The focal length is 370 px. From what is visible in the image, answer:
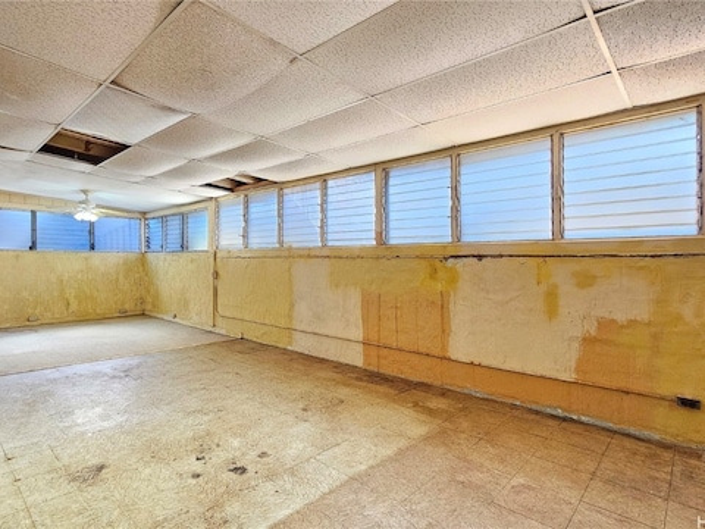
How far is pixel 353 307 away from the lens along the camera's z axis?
4.33 metres

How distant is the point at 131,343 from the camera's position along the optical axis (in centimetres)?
518

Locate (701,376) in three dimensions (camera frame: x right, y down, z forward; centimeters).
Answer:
(223, 72, 253)

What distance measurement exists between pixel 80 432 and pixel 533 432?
3.20 metres

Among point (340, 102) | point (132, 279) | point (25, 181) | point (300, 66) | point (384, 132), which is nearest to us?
point (300, 66)

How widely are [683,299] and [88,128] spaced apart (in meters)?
4.71

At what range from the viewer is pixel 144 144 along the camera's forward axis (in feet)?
11.5

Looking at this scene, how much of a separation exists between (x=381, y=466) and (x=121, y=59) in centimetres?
281

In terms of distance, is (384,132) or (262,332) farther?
(262,332)

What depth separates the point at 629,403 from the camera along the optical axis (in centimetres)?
275

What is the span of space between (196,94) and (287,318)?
3.21m

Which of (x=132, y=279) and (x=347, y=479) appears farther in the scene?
(x=132, y=279)

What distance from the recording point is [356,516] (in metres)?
1.75

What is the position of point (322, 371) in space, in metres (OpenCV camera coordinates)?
(-0.35, 1.19, 4.10)

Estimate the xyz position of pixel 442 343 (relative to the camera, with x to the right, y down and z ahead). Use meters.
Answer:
(0.85, 0.76, 3.61)

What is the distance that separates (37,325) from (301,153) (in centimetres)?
635

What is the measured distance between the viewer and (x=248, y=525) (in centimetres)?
164

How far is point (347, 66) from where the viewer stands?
2.18 m

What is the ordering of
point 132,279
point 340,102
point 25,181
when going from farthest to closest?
point 132,279 > point 25,181 > point 340,102

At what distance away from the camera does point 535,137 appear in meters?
3.19

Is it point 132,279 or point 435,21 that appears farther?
point 132,279

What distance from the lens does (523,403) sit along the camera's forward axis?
3.17 metres

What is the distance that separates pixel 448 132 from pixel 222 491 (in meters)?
3.07
